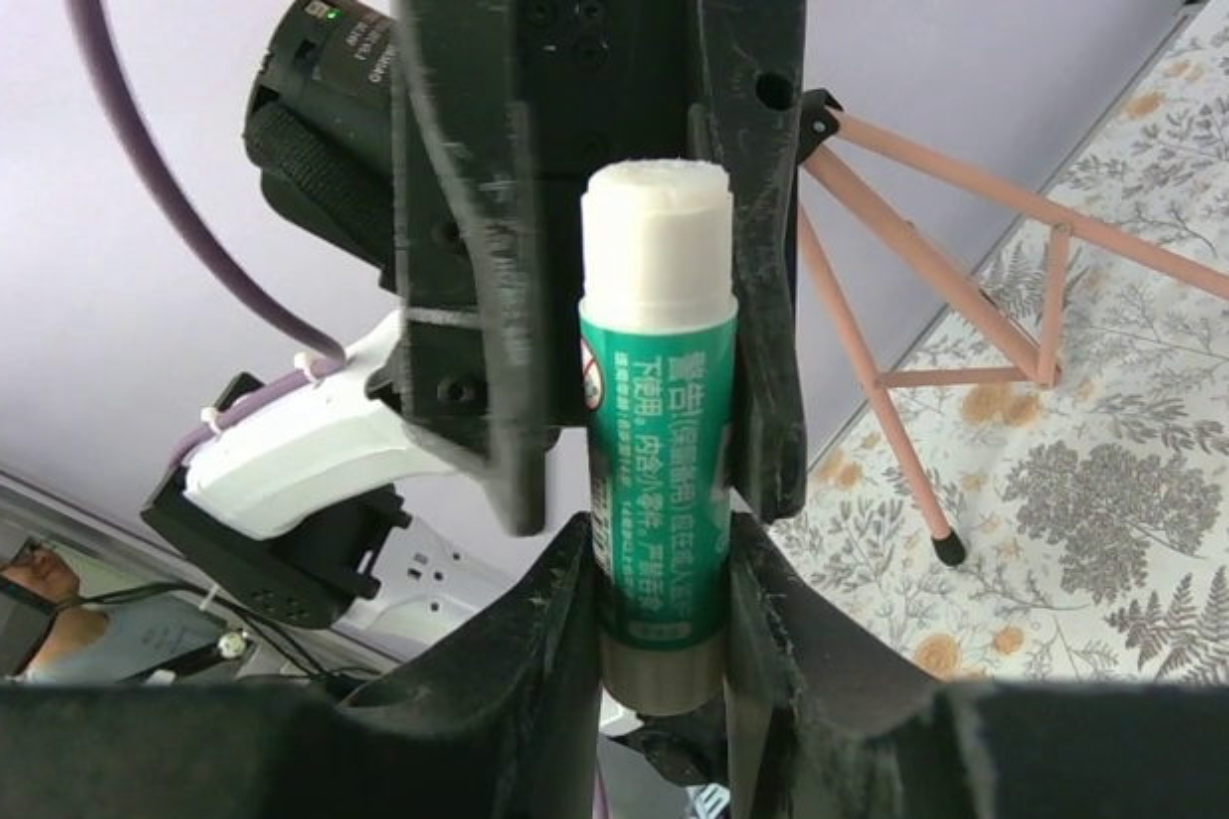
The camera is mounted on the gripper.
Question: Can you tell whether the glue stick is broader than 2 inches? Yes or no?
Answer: no

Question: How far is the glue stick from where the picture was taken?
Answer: 3.9 inches

